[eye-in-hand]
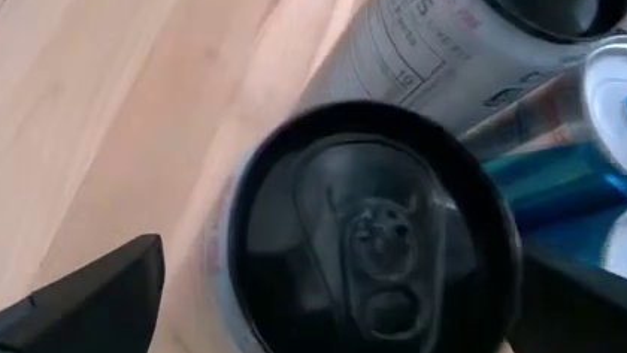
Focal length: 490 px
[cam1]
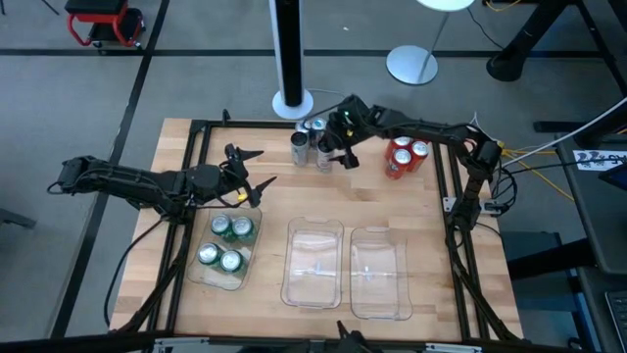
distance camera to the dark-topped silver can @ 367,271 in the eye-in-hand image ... 88 mm
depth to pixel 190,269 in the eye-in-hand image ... 226 mm
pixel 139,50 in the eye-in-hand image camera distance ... 253 mm
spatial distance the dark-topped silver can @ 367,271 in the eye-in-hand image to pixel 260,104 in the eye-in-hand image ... 191 mm
